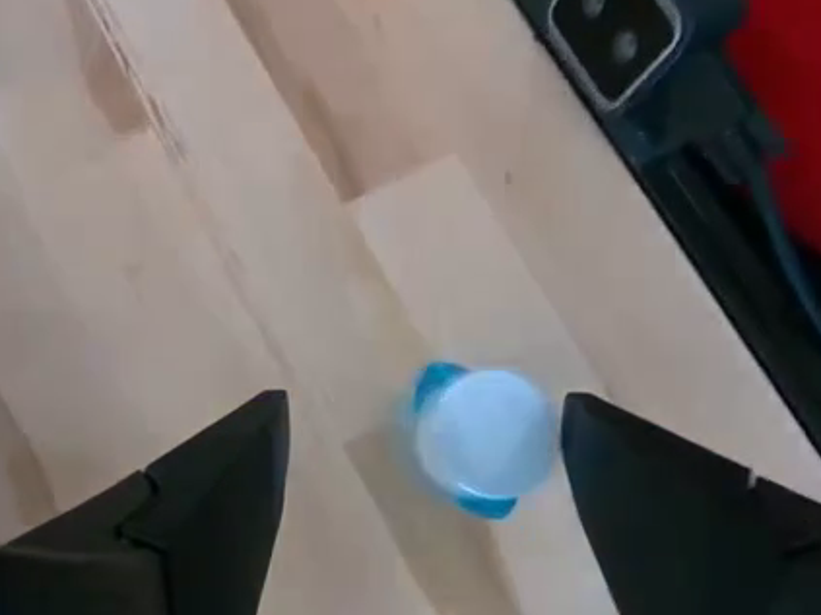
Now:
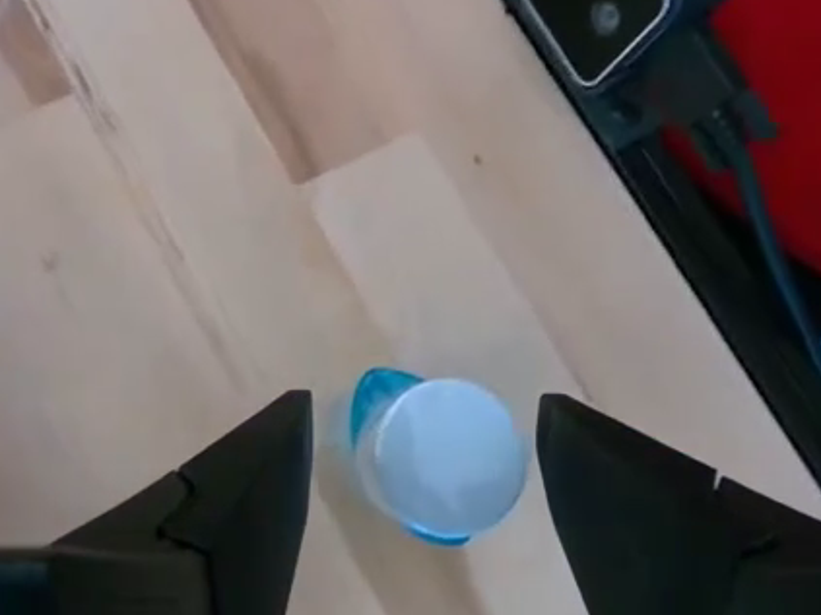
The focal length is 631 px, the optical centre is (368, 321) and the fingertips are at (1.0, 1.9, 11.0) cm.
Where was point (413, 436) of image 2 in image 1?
[460, 418]
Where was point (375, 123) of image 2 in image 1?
[413, 145]
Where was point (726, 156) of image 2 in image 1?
[743, 172]
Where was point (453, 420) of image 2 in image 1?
[496, 404]
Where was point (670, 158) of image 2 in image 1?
[693, 175]
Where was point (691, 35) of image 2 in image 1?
[706, 58]
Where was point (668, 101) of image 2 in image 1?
[686, 121]
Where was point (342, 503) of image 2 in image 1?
[385, 477]
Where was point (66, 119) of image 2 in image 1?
[144, 148]
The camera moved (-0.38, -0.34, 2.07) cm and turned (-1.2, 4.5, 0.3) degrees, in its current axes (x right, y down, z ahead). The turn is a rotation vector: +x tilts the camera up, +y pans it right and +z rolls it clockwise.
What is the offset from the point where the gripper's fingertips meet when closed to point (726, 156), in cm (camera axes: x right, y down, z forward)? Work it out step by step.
In image 1: (743, 172)
Lens distortion: small
Without the rotation = (743, 172) rotated by (1.2, -4.5, -0.3) degrees = (680, 163)
Parallax in x = 680 - 726 = -46 px
Pixels from centre = 680 - 368 = 312 px
Depth = (focal length * move right - pixels from centre * move ahead) / parallax = (631 * (-0.38) - 312 * 2.07) / (-46) = (-239.78 - 645.84) / (-46) = -885.62 / (-46) = 19.3 cm
Right of the camera ≈ 11.1 cm
Down from the camera ≈ -5.1 cm
Offset = (right, down, depth) - fingertips = (11.1, -5.1, 19.3) - (1.0, 1.9, 11.0) = (10.1, -7.0, 8.3) cm
Between the fingers? no
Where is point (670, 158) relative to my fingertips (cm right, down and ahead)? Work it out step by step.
In image 1: (693, 175)
Lens distortion: small
Without the rotation = (693, 175) rotated by (1.2, -4.5, -0.3) degrees = (633, 165)
Parallax in x = 633 - 670 = -37 px
Pixels from centre = 633 - 368 = 265 px
Depth = (focal length * move right - pixels from centre * move ahead) / parallax = (631 * (-0.38) - 265 * 2.07) / (-37) = (-239.78 - 548.55) / (-37) = -788.33 / (-37) = 21.3 cm
Right of the camera = (x - centre x) * depth / focal length = (670 - 368) * 21.3 / 631 = 10.2 cm
Down from the camera = (y - centre y) * depth / focal length = (158 - 321) * 21.3 / 631 = -5.5 cm
Offset = (right, down, depth) - fingertips = (10.2, -5.5, 21.3) - (1.0, 1.9, 11.0) = (9.2, -7.4, 10.3) cm
Between the fingers? no
